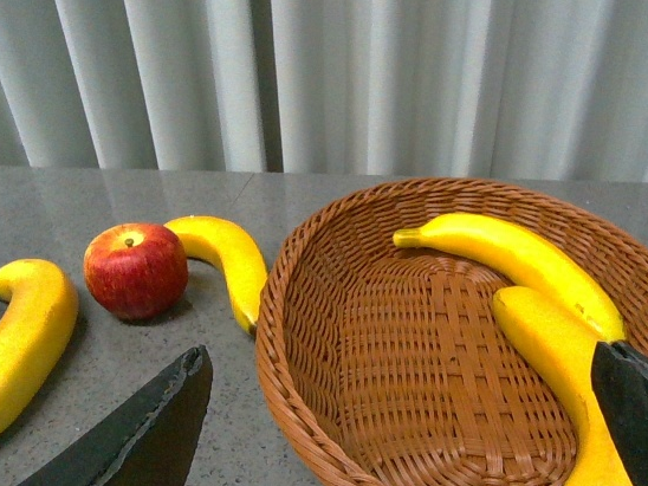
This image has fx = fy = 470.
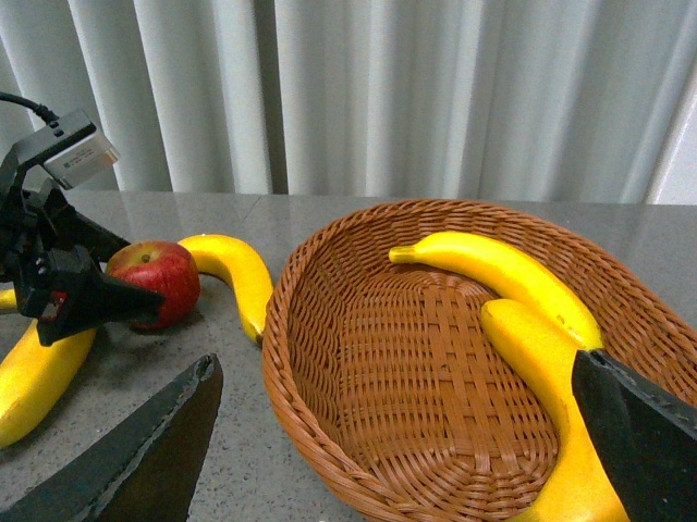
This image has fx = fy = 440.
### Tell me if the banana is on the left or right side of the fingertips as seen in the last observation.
right

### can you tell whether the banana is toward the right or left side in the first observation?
left

